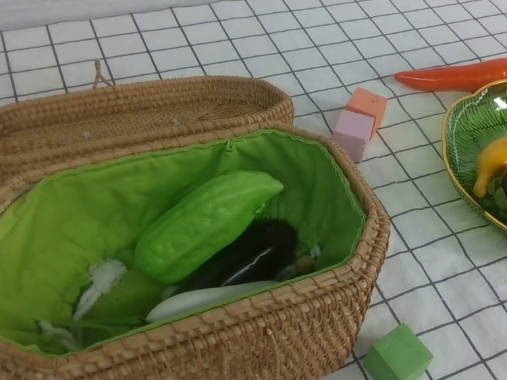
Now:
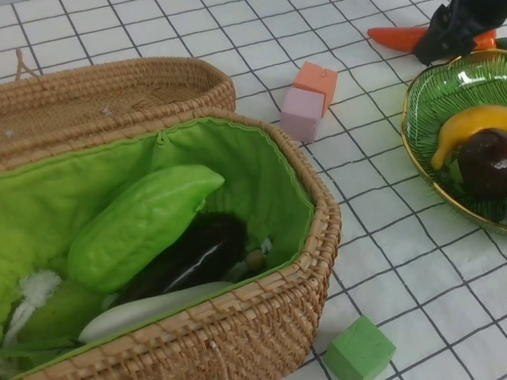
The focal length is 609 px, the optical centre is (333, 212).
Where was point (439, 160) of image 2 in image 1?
[482, 188]
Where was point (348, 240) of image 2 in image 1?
[391, 254]
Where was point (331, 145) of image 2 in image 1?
[377, 165]
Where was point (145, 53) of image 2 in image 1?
[210, 72]
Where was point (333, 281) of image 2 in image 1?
[375, 291]
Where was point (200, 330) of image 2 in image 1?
[259, 317]
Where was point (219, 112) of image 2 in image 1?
[283, 125]
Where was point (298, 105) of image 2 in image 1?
[350, 126]
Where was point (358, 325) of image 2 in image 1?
[398, 332]
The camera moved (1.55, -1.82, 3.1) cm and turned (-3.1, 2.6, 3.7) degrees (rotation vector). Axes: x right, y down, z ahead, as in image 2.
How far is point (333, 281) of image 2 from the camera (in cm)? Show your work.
In image 1: (375, 291)
Lens distortion: small
With the camera's turn undone = (375, 291) rotated by (3.1, -2.6, -3.7) degrees = (351, 256)
Disparity in y = 256 - 281 = -25 px
Pixels from centre = 256 - 212 = 44 px
Depth = (focal length × move down - pixels from centre × move ahead) / disparity = (609 × (-1.82) - 44 × 3.1) / (-25) = (-1108.38 - 136.4) / (-25) = -1244.78 / (-25) = 49.8 cm
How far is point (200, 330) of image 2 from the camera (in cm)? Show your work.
In image 1: (259, 317)
Lens distortion: small
With the camera's turn undone = (259, 317) rotated by (3.1, -2.6, -3.7) degrees = (237, 289)
Disparity in y = 289 - 330 = -41 px
Pixels from centre = 289 - 212 = 77 px
Depth = (focal length × move down - pixels from centre × move ahead) / disparity = (609 × (-1.82) - 77 × 3.1) / (-41) = (-1108.38 - 238.7) / (-41) = -1347.08 / (-41) = 32.9 cm
